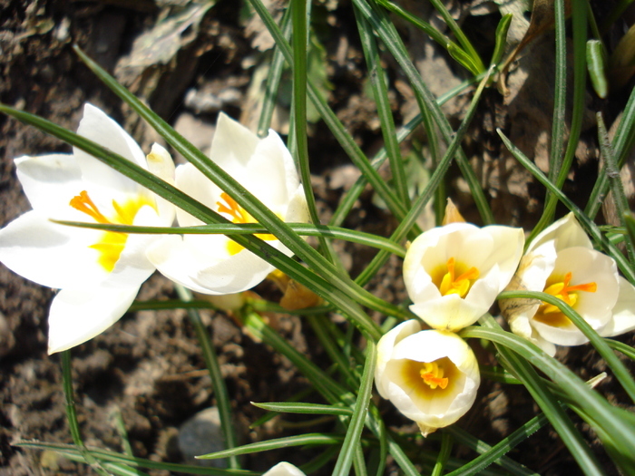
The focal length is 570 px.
depth from camera for the crocus petal at (207, 267)
Answer in inches. Return JSON.
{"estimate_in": 5.1}
Tell which is farther away: the white crocus flower at (220, 249) or the small pebble at (202, 438). Return JSON.
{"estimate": "small pebble"}
camera to the point at (473, 1) distance pls
Answer in inches. Return JSON.
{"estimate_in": 6.8}
At what distance from the camera does the point at (43, 53) appear? Answer in inches. Return JSON.
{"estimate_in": 7.7}
How much greater is the camera distance to the point at (113, 342) than to the point at (498, 270)? Answer in inches. Return JSON.
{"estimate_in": 2.5}
So how far is the white crocus flower at (220, 249) from the small pebble at (202, 438)? Answer in inches. Return JSON.
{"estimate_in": 3.1}
